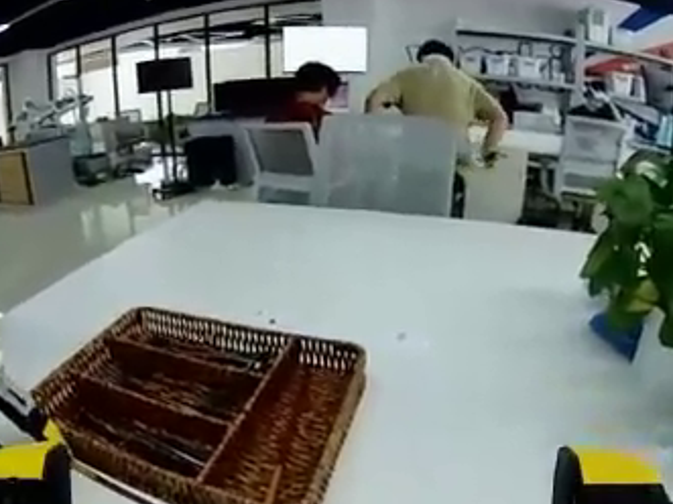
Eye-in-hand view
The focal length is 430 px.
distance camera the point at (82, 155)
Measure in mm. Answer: Its depth is about 4863 mm.
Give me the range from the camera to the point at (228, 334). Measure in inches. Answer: Roughly 22.2 in from the viewpoint.
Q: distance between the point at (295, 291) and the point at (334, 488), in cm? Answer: roughly 41.5 cm
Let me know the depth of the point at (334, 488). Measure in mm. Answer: Roughly 374 mm from the viewpoint.
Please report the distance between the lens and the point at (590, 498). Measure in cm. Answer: About 6.9 cm from the camera.
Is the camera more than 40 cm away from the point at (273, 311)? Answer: Yes.
